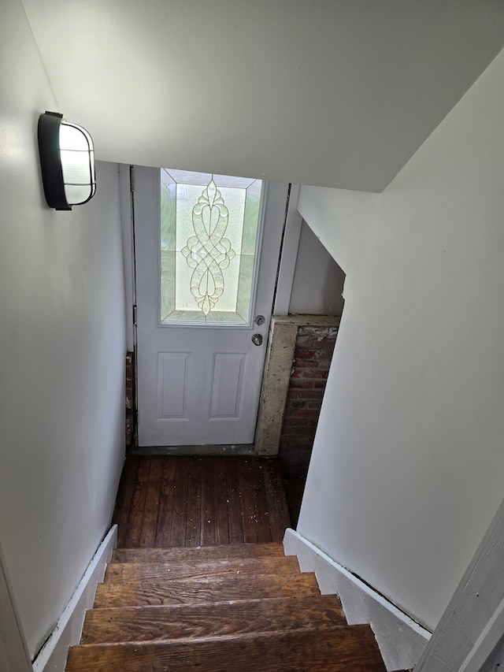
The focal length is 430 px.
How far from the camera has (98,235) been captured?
1.67m

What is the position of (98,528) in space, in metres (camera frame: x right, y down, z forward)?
(-0.69, 0.86, 1.92)

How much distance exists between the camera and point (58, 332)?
45.3 inches

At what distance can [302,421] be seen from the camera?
294 cm

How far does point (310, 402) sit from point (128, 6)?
94.2 inches

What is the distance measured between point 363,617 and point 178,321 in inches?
68.3

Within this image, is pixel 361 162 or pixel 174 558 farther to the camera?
pixel 174 558

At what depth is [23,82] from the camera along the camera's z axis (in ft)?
2.65

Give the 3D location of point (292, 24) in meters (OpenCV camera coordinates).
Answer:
(0.08, -0.61, 0.85)

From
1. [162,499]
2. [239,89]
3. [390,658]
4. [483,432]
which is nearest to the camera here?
[483,432]

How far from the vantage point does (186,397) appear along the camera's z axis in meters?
2.82

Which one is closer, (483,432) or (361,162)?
(483,432)

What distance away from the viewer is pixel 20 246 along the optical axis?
0.85 m

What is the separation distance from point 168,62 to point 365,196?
76 centimetres

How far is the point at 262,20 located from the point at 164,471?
2563mm

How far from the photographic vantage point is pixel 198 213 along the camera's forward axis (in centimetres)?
225

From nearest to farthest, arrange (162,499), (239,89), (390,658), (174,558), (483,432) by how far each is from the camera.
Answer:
1. (483,432)
2. (239,89)
3. (390,658)
4. (174,558)
5. (162,499)

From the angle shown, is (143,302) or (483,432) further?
(143,302)

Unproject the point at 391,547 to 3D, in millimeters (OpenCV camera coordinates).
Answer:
(385, 583, 1188)

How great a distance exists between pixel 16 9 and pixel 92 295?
3.10ft

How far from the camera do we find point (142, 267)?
2371 millimetres

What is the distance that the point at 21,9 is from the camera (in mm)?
792

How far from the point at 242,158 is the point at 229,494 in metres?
2.14
